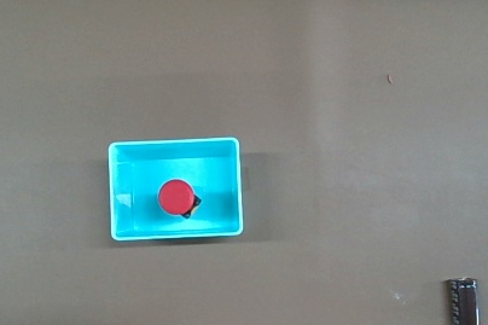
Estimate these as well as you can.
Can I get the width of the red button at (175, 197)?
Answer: approximately 3.9 centimetres
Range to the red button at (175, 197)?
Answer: approximately 51.0 centimetres
